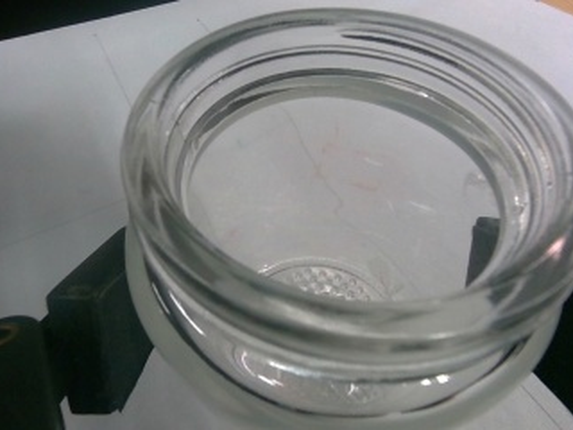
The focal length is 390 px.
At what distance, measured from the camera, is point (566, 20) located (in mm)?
355

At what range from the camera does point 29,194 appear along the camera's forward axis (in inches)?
9.56

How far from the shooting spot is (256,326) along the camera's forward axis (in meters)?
0.062

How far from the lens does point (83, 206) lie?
0.235 metres

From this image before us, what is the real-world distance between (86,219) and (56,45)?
0.735 feet

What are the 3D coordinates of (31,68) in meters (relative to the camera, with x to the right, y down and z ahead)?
(-0.219, -0.125, 0.333)

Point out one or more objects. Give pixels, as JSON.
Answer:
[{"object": "clear glass jar", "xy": [367, 223]}]

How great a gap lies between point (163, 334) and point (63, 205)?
0.202 m

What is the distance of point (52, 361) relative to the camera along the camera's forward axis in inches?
2.62

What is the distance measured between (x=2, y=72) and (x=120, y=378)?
0.368m

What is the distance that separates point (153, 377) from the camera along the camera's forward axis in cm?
17.3

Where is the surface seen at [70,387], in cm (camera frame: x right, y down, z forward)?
(-3.8, 3.0, 6.8)

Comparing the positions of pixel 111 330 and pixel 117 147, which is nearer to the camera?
pixel 111 330

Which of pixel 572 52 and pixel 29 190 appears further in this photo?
pixel 572 52

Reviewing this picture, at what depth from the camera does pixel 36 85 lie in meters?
0.318

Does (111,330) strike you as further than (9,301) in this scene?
No

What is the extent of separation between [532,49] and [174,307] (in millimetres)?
378

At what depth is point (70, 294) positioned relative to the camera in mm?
64
